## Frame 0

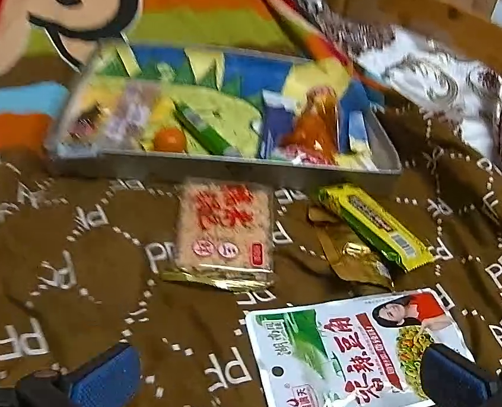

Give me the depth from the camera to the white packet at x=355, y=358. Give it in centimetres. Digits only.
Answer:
26.9
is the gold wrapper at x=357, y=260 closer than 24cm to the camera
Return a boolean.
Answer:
False
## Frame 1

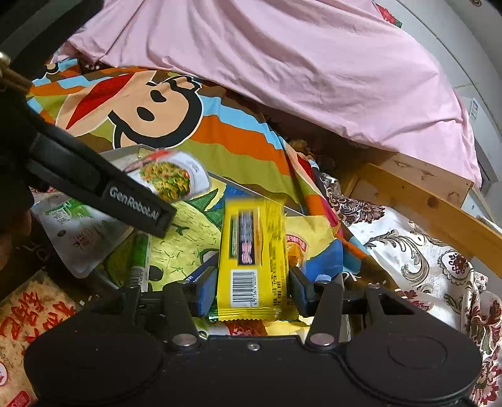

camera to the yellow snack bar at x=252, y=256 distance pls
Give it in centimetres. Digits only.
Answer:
14.4
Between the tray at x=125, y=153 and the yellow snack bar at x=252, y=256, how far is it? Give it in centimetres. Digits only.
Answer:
31.1
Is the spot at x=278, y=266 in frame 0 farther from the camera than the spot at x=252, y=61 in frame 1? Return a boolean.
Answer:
False
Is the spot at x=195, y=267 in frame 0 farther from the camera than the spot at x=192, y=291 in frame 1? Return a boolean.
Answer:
True
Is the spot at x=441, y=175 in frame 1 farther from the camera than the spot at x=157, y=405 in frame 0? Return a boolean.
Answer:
True
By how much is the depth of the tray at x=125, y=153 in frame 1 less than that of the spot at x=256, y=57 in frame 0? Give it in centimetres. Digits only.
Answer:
26.1
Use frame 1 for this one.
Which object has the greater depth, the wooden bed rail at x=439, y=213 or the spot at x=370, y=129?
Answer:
spot at x=370, y=129
